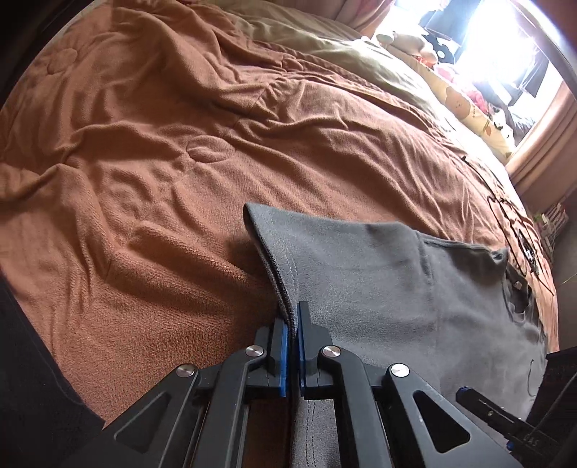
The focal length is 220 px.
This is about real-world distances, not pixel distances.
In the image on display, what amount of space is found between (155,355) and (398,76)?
2.574 feet

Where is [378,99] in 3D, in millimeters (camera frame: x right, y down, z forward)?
(188, -317, 364)

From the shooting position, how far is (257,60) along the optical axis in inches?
12.64

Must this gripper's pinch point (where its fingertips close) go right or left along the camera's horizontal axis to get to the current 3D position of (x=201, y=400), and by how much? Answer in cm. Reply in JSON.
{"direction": "left", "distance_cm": 3.0}

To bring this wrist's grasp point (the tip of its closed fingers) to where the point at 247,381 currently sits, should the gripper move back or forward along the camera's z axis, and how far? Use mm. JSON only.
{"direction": "back", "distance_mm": 62}

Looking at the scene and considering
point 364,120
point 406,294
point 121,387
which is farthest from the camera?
point 364,120

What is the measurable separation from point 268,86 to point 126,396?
0.384 m

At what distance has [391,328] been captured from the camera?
164mm

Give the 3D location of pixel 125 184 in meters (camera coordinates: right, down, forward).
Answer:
(-0.154, -0.061, 0.160)

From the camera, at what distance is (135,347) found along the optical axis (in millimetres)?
107

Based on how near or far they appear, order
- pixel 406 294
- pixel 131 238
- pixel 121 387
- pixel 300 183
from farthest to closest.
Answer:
1. pixel 300 183
2. pixel 406 294
3. pixel 131 238
4. pixel 121 387

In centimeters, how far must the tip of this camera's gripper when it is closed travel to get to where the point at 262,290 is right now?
2.7

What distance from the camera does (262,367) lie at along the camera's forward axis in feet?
0.251

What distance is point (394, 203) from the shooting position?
0.245m

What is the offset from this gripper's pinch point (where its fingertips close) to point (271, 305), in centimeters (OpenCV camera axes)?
(-1.2, 0.3, 1.6)

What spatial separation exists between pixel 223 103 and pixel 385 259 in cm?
25.9

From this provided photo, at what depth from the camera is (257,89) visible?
9.79 inches

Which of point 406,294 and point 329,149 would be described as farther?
point 329,149

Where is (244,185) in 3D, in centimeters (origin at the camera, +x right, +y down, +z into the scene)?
(-4.2, -6.0, 19.9)

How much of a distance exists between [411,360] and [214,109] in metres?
0.345

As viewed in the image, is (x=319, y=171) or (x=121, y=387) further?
(x=319, y=171)

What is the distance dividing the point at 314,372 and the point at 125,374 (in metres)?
0.120

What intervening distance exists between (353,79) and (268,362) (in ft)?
1.943

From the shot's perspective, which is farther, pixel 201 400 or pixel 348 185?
pixel 348 185

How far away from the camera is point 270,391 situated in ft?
0.218

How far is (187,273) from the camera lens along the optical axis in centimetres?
13.9

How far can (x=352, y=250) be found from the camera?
0.191m
